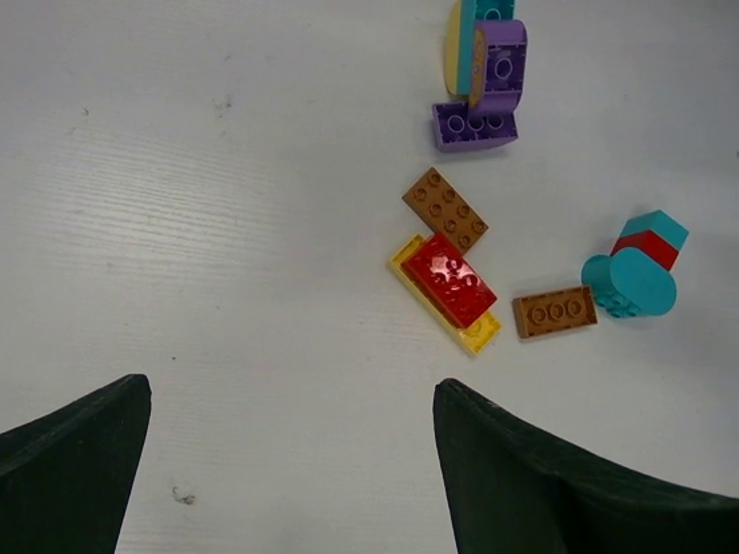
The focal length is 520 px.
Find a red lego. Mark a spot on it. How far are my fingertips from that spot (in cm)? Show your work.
Where the fingertips would meet: at (287, 388), depth: about 14.9 cm
Red lego: at (438, 267), depth: about 36.1 cm
Ahead = object depth - fingertip depth = 36.1 - 14.9 = 21.2 cm
Right of the fingertips: about 9.6 cm
Down from the fingertips: about -5.9 cm
Straight-line distance = sqrt(ahead^2 + right^2 + down^2) = sqrt(21.2^2 + 9.6^2 + (-5.9)^2) = 24.0 cm
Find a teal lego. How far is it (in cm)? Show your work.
Pixel: (630, 286)
Edges: (586, 284), (672, 280)
Apparent span = sqrt((672 - 586)^2 + (284 - 280)^2) = 86 px
True span: about 6.2 cm
Distance from the camera = focal length * true span / apparent span = 520 * 6.2 / 86 = 37.5 cm
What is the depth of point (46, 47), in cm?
34.5
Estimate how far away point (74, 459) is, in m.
0.103
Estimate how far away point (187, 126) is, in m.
0.360
